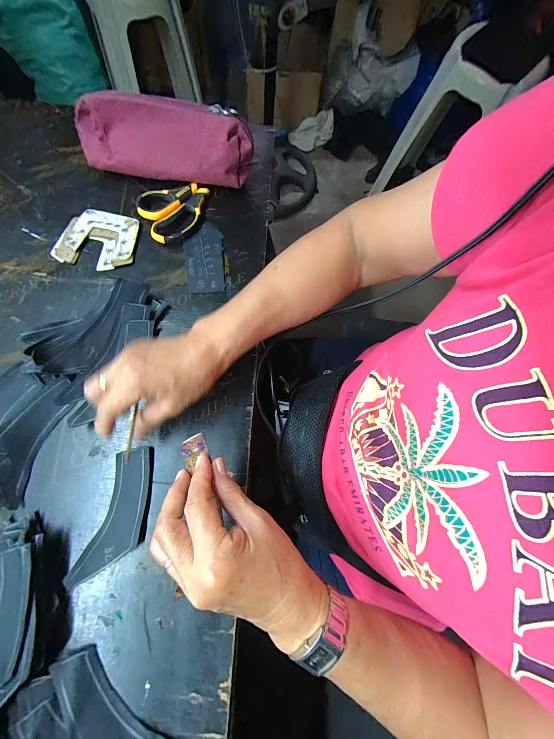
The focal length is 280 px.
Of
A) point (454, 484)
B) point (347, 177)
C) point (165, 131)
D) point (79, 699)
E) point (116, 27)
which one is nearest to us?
point (454, 484)

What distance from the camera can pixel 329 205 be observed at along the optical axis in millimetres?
1400

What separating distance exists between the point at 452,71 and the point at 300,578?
1.276 metres

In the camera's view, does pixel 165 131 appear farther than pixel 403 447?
Yes

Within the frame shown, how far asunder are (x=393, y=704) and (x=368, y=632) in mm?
47

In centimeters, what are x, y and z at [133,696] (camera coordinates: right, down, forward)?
(-13.0, 29.6, 22.9)

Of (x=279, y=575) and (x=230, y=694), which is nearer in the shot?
(x=279, y=575)

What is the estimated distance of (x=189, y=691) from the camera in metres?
0.234

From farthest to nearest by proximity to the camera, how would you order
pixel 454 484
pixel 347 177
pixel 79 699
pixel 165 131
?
pixel 347 177, pixel 165 131, pixel 79 699, pixel 454 484

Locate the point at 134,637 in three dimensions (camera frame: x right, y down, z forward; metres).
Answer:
(-0.135, 0.253, 0.243)

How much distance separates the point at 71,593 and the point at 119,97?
56.8 cm

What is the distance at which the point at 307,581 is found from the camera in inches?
7.67

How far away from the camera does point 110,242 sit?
1.238ft

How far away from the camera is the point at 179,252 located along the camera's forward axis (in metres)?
0.383

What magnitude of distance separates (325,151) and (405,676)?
72.06 inches

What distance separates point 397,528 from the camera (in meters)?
0.207

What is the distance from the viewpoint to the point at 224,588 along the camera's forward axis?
0.163 m

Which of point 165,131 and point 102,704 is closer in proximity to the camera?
point 102,704

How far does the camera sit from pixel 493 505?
0.164 meters

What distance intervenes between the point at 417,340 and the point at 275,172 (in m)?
1.400

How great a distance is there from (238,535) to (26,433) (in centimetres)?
26.5

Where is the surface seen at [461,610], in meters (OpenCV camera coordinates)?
(0.114, 0.152, 0.171)

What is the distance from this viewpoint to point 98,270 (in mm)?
366
